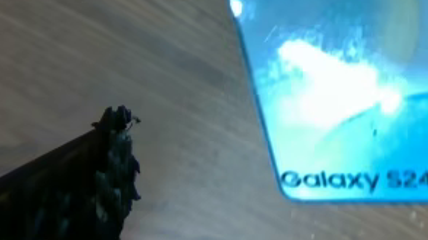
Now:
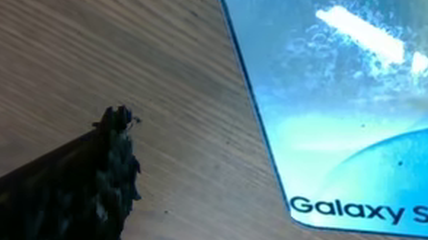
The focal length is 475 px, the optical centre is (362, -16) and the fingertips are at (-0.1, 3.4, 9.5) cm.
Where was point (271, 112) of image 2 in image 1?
[267, 94]
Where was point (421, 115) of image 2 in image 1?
[390, 88]
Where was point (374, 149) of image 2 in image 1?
[353, 120]
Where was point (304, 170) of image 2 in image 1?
[295, 146]
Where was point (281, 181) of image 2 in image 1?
[274, 159]
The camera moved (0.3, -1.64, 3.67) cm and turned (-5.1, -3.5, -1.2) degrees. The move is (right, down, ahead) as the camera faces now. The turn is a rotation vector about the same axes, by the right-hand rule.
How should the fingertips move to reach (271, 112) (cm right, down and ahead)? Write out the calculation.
Match in image 1: (267, 94)
Lens distortion: small
Without the rotation = (267, 94) rotated by (5.1, 3.5, 1.2) degrees = (296, 48)
Parallax in y = 48 − 112 = -64 px
Pixels from centre = 48 − (-16) = 64 px
Depth = (focal length × move down − pixels from centre × move ahead) ÷ parallax = (475 × (-1.64) − 64 × 3.67) ÷ (-64) = (-779 − 234.88) ÷ (-64) = -1013.88 ÷ (-64) = 15.8 cm
Right of the camera = (x − centre x) × depth ÷ focal length = (271 − 362) × 15.8 ÷ 475 = -3.0 cm
Down from the camera = (y − centre y) × depth ÷ focal length = (112 − (-16)) × 15.8 ÷ 475 = 4.3 cm
From the fingertips = (right, down, depth) − fingertips = (-3.0, 4.3, 15.8) − (-0.1, 3.4, 9.5) = (-2.9, 0.9, 6.3) cm
Between the fingers? no
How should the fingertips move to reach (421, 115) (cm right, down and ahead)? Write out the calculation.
Match in image 1: (390, 88)
Lens distortion: small
Without the rotation = (390, 88) rotated by (5.1, 3.5, 1.2) degrees = (417, 46)
Parallax in y = 46 − 115 = -69 px
Pixels from centre = 46 − (-16) = 62 px
Depth = (focal length × move down − pixels from centre × move ahead) ÷ parallax = (475 × (-1.64) − 62 × 3.67) ÷ (-69) = (-779 − 227.54) ÷ (-69) = -1006.54 ÷ (-69) = 14.6 cm
Right of the camera = (x − centre x) × depth ÷ focal length = (421 − 362) × 14.6 ÷ 475 = 1.8 cm
Down from the camera = (y − centre y) × depth ÷ focal length = (115 − (-16)) × 14.6 ÷ 475 = 4.0 cm
From the fingertips = (right, down, depth) − fingertips = (1.8, 4.0, 14.6) − (-0.1, 3.4, 9.5) = (1.9, 0.6, 5.1) cm
Between the fingers? no
